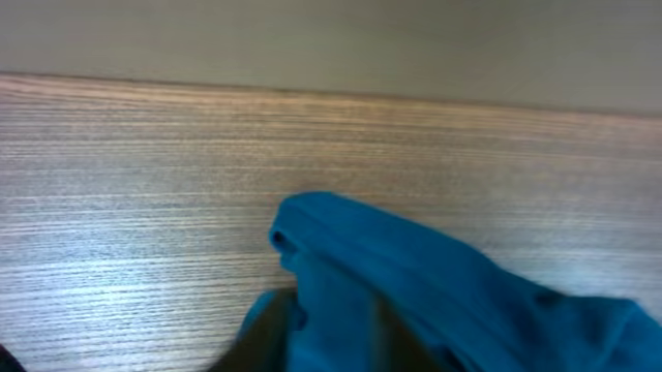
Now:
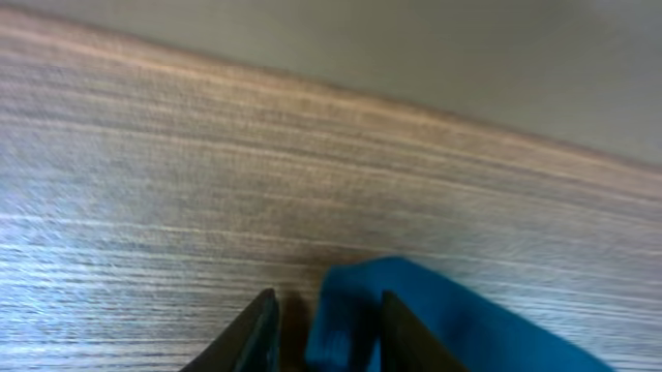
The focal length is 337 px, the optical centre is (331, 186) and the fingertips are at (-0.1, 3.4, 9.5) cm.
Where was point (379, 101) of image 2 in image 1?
[314, 95]
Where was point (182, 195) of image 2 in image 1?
[193, 173]
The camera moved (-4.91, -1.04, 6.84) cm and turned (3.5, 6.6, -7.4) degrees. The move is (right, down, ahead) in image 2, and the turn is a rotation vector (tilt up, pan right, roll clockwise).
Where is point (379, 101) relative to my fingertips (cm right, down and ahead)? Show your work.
Same point in image 1: (314, 95)
Lens distortion: small
Without the rotation = (314, 95) rotated by (-3.5, -6.6, 7.4) degrees = (286, 112)
Shift in x = 286 - 379 = -93 px
Pixels from centre = 286 - 331 = -45 px
Depth = (focal length · move right - pixels from centre · move ahead) / shift = (337 · (-4.91) - (-45) · 6.84) / (-93) = (-1654.67 - (-307.8)) / (-93) = -1346.87 / (-93) = 14.5 cm
Right of the camera = (x - centre x) · depth / focal length = (379 - 331) · 14.5 / 337 = 2.1 cm
Down from the camera = (y - centre y) · depth / focal length = (101 - 186) · 14.5 / 337 = -3.7 cm
From the fingertips = (right, down, depth) - fingertips = (2.1, -3.7, 14.5) - (-0.1, 3.4, 9.5) = (2.2, -7.1, 5.0) cm
Would closing now pinch that exact spot? no
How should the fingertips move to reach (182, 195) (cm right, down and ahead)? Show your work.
Same point in image 1: (193, 173)
Lens distortion: small
Without the rotation = (193, 173) rotated by (-3.5, -6.6, 7.4) degrees = (147, 172)
Shift in x = 147 - 182 = -35 px
Pixels from centre = 147 - 331 = -184 px
Depth = (focal length · move right - pixels from centre · move ahead) / shift = (337 · (-4.91) - (-184) · 6.84) / (-35) = (-1654.67 - (-1258.56)) / (-35) = -396.11 / (-35) = 11.3 cm
Right of the camera = (x - centre x) · depth / focal length = (182 - 331) · 11.3 / 337 = -5.0 cm
Down from the camera = (y - centre y) · depth / focal length = (195 - 186) · 11.3 / 337 = 0.3 cm
From the fingertips = (right, down, depth) - fingertips = (-5.0, 0.3, 11.3) - (-0.1, 3.4, 9.5) = (-4.9, -3.1, 1.8) cm
Would closing now pinch that exact spot? no
